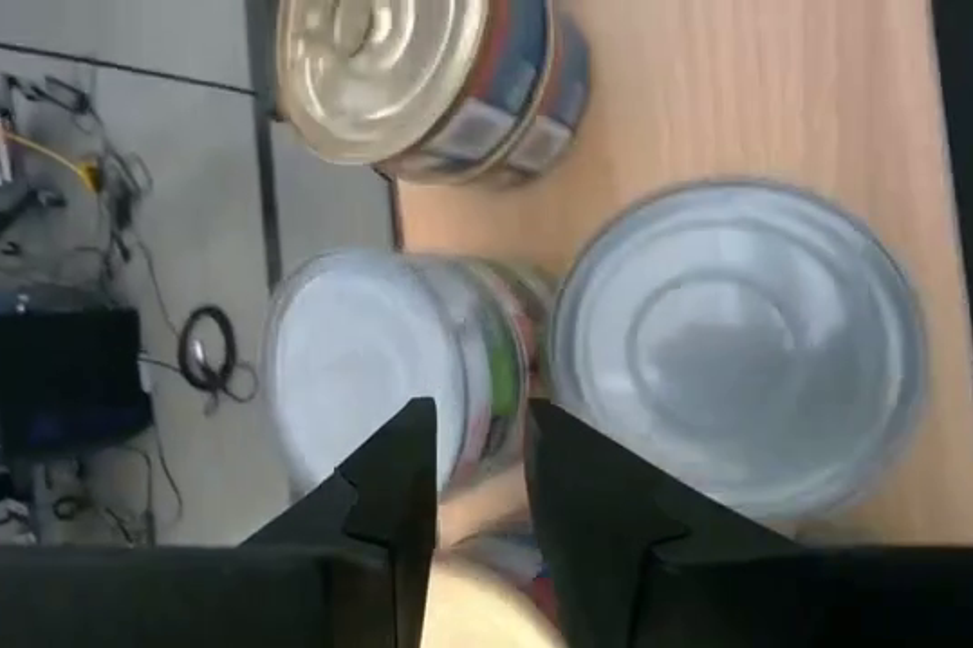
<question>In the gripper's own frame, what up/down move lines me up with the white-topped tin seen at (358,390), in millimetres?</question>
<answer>Down: 23 millimetres.</answer>
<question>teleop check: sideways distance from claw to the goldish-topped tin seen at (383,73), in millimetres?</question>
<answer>Left: 23 millimetres.</answer>
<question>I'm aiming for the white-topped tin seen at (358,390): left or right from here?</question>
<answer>Left.</answer>
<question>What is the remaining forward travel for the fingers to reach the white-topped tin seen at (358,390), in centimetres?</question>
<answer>~6.5 centimetres.</answer>
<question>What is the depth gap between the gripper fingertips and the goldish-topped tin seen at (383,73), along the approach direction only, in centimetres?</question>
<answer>~10.3 centimetres.</answer>
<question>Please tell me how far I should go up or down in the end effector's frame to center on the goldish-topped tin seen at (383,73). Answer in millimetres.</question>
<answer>Up: 69 millimetres.</answer>
